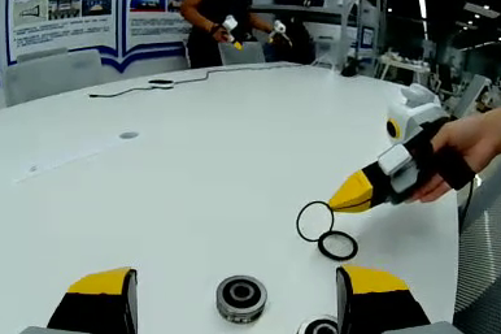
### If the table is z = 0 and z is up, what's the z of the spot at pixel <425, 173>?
0.096 m

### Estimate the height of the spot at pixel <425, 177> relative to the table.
0.091 m

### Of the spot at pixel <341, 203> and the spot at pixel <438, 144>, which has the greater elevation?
The spot at pixel <438, 144>

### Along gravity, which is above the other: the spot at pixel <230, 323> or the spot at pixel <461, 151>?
The spot at pixel <461, 151>

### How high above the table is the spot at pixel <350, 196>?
0.067 m

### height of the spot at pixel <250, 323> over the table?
0.000 m

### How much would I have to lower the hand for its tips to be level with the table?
0.113 m

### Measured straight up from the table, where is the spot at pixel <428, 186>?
0.080 m

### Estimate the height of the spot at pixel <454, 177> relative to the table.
0.100 m

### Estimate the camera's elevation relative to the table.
0.213 m

